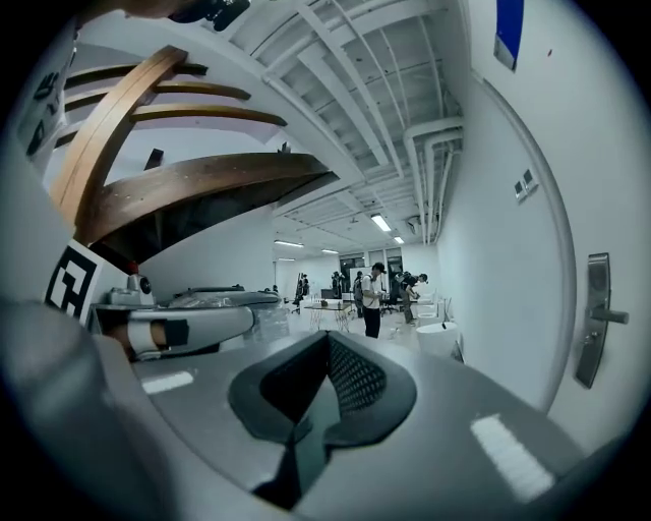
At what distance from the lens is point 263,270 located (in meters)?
2.19

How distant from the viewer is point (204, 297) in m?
0.57

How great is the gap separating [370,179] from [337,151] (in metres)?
0.68

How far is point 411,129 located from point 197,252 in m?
2.33

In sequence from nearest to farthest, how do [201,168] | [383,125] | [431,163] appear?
[201,168] → [383,125] → [431,163]

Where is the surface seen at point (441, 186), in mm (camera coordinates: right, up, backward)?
(1381, 870, -1542)

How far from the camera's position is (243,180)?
2.391 feet

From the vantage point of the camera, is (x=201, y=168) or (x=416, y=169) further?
(x=416, y=169)

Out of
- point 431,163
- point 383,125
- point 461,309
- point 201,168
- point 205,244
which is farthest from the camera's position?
point 461,309

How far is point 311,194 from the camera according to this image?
2.07 metres

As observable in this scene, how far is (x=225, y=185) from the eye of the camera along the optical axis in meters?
0.64

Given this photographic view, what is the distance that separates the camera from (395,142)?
136.5 cm

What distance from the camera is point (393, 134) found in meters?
1.25

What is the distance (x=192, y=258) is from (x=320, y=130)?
1.78 metres

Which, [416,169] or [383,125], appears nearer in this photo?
[383,125]

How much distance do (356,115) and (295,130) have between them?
0.49m

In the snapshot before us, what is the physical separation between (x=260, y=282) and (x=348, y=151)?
2.05 m

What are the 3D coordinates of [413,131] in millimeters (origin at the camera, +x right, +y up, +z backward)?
(640, 957, -888)

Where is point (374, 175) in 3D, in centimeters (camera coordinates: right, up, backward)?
(56.2, 101.2, -172.4)

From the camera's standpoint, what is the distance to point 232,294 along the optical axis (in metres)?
0.66

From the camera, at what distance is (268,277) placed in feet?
7.38

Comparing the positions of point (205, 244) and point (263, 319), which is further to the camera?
point (205, 244)

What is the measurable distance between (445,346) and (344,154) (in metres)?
2.77
